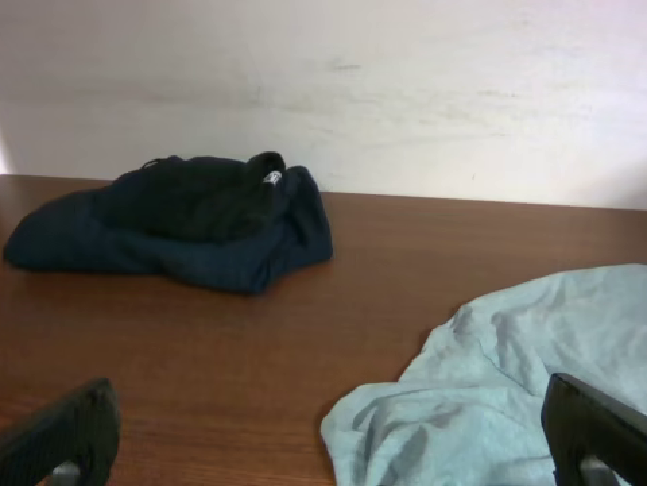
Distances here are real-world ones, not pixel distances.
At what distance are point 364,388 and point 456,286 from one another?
0.170 metres

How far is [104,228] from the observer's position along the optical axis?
0.416 meters

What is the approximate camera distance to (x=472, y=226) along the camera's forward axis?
54.1 centimetres

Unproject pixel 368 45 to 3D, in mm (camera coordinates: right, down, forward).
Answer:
(56, -241, 532)

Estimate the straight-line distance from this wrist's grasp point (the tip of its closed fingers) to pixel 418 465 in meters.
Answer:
0.183

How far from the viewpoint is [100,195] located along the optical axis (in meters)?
0.475

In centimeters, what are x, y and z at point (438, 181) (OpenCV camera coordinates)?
(16.1, -8.6, 60.7)

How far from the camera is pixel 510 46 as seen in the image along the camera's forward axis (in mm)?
514

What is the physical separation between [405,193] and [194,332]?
0.368 m

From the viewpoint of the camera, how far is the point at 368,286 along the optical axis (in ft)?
1.391

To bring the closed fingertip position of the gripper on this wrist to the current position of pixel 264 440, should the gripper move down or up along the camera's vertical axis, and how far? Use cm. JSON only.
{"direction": "down", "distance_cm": 9.1}

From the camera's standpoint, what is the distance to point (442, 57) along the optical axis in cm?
52.9

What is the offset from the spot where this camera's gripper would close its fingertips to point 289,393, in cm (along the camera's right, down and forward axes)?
(-2.5, 7.2, 21.4)

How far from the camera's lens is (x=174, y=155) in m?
0.602

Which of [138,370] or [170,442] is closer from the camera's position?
[170,442]

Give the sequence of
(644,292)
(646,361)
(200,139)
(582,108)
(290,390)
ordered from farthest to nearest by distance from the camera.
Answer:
(200,139) → (582,108) → (644,292) → (646,361) → (290,390)

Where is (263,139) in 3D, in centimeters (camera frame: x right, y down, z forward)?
(-8.2, -14.2, 60.6)

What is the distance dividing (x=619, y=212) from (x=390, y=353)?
1.447ft

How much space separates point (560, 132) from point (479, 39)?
162mm

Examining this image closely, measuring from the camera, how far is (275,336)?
360 mm

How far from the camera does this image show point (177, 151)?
630 mm

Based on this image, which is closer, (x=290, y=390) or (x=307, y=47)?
(x=290, y=390)

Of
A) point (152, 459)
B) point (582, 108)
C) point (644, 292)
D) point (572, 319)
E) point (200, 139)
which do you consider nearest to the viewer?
point (152, 459)

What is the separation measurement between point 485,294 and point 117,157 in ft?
1.770

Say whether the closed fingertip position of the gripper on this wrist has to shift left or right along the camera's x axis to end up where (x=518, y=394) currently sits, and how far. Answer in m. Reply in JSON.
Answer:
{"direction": "right", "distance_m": 0.134}

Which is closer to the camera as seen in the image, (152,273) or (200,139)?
(152,273)

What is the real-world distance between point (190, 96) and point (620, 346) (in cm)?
55.8
